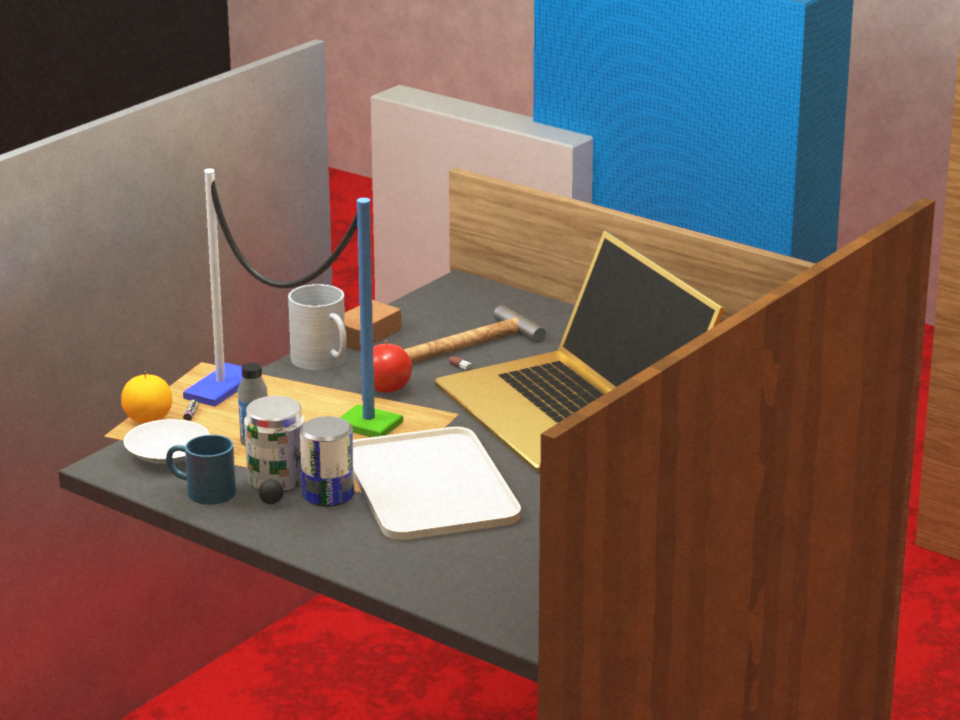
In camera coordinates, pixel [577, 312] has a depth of 12.2 feet.
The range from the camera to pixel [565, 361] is 12.2 feet.
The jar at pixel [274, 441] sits 10.9 feet from the camera.
